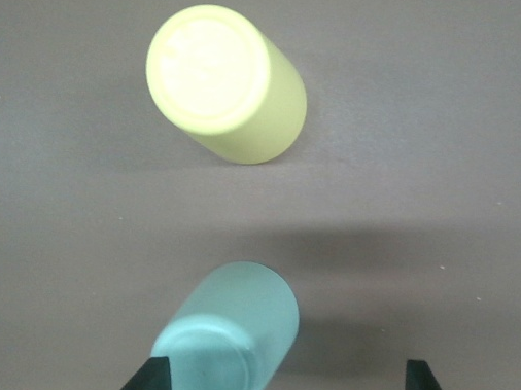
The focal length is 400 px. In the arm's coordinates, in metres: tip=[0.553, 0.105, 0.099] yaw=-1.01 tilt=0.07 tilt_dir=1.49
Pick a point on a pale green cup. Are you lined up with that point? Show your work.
Pale green cup: pixel (229, 351)
Spot straight below the gripper: (310, 303)
Gap right in the image ≈ -0.032 m
Gap up in the image ≈ 0.000 m
Image right, in the arm's axes = (cos(yaw), sin(yaw)) = (cos(-1.01), sin(-1.01)) = (0.532, -0.847)
Image up, in the arm's axes = (-sin(yaw), cos(yaw)) = (0.847, 0.532)
Move = gap right × image right + gap up × image up = -0.032 × (0.532, -0.847) + 0.000 × (0.847, 0.532) = (-0.017, 0.027) m
New position = tip + move = (0.553, 0.105) + (-0.017, 0.027) = (0.536, 0.132) m
Length of the move = √((-0.017)² + 0.027²) = 0.032 m
Lined up (within 0.02 m)? 0.032 ≥ 0.02, so no
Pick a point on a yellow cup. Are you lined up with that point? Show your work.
Yellow cup: pixel (224, 82)
Spot straight below the gripper: (310, 303)
Gap right in the image ≈ -0.030 m
Gap up in the image ≈ 0.122 m
Image right, in the arm's axes = (cos(yaw), sin(yaw)) = (cos(-1.01), sin(-1.01)) = (0.532, -0.847)
Image up, in the arm's axes = (-sin(yaw), cos(yaw)) = (0.847, 0.532)
Move = gap right × image right + gap up × image up = -0.030 × (0.532, -0.847) + 0.122 × (0.847, 0.532) = (0.087, 0.090) m
New position = tip + move = (0.553, 0.105) + (0.087, 0.090) = (0.640, 0.195) m
Length of the move = √(0.087² + 0.090²) = 0.125 m
Lined up (within 0.02 m)? 0.125 ≥ 0.02, so no
